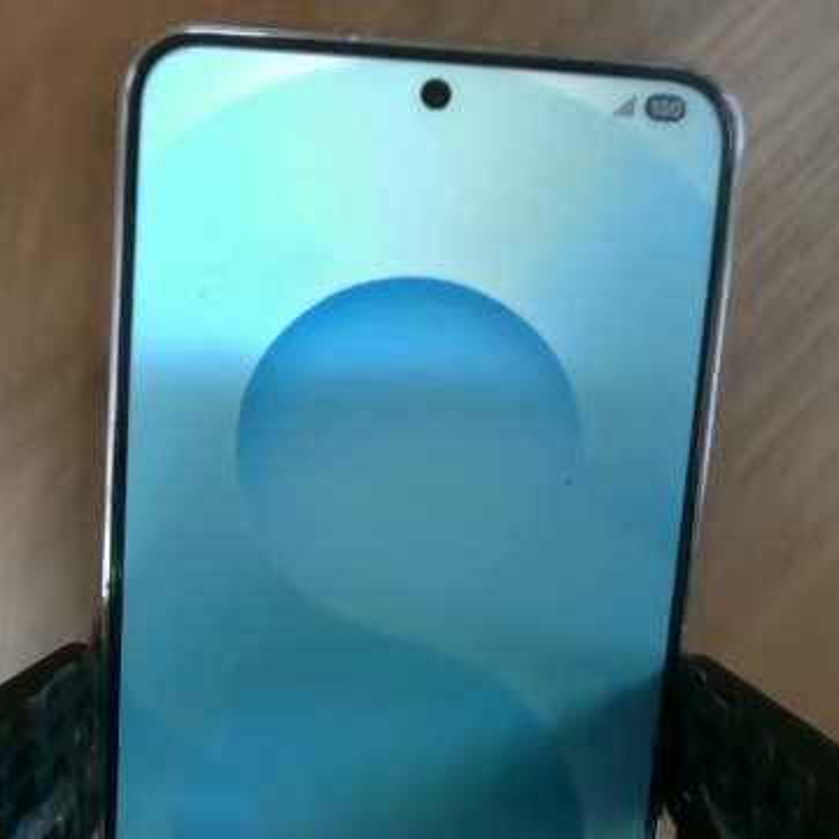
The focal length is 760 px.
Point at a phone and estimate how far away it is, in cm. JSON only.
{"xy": [427, 217], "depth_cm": 8.1}
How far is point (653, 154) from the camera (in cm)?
8.1
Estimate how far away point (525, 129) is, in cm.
8.0
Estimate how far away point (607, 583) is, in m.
0.088
